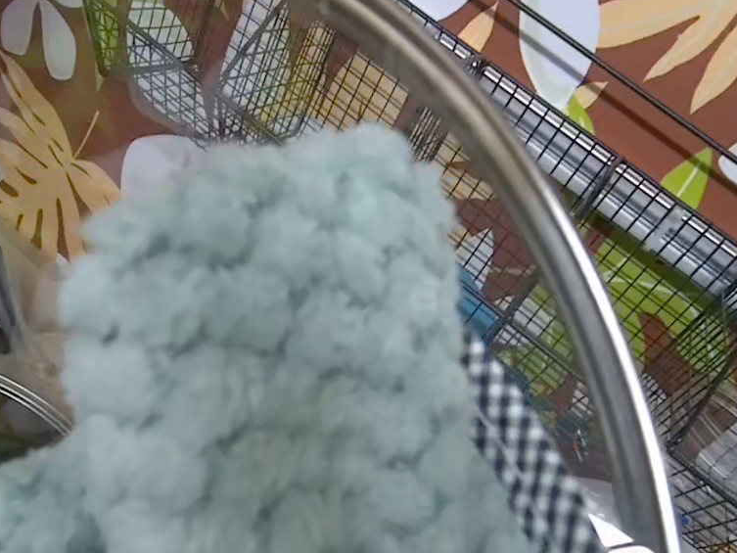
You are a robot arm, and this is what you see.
### Now find how far the point at (x=248, y=330) is from the point at (x=722, y=195). Report lengths in inches.
19.8 inches

### Figure out whether the point at (x=722, y=195) or the point at (x=248, y=330) is nearer the camera.
the point at (x=248, y=330)

### Give me the range from the camera to the point at (x=301, y=212). Report lengths in inches.
2.7 inches

### Say which is more distant from the camera: the point at (x=294, y=287) or the point at (x=499, y=64).
the point at (x=499, y=64)

### Would the point at (x=436, y=210) be more than 5 inches from the camera in this shot? Return a boolean.
false

### Depth of the point at (x=429, y=279) from the viewer? Report lengths in inches.
2.9 inches

